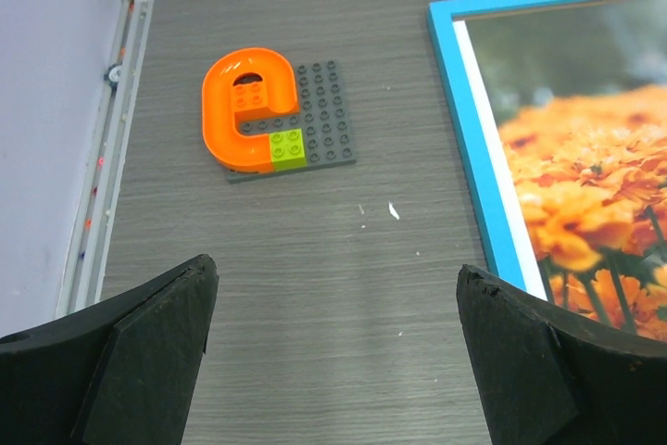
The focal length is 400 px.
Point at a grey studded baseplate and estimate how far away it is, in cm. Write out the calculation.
Pixel: (321, 120)
Edges: (239, 129), (348, 110)
Size in pixels = √((348 - 239)² + (129 - 110)²) = 111 px
Real size ≈ 11.3 cm
Depth = focal length × real size / size in pixels = 400 × 11.3 / 111 = 40.7 cm
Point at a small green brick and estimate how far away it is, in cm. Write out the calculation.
Pixel: (289, 159)
Edges: (284, 131), (290, 169)
Size in pixels = √((290 - 284)² + (169 - 131)²) = 38 px
Real size ≈ 3.6 cm
Depth = focal length × real size / size in pixels = 400 × 3.6 / 38 = 37.9 cm
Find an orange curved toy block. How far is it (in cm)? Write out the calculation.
Pixel: (237, 101)
Edges: (202, 110), (298, 110)
Size in pixels = 298 - 202 = 96 px
Real size ≈ 9.6 cm
Depth = focal length × real size / size in pixels = 400 × 9.6 / 96 = 40.0 cm
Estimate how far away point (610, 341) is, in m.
0.08
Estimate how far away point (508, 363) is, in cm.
10.4
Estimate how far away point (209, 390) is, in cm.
32.8
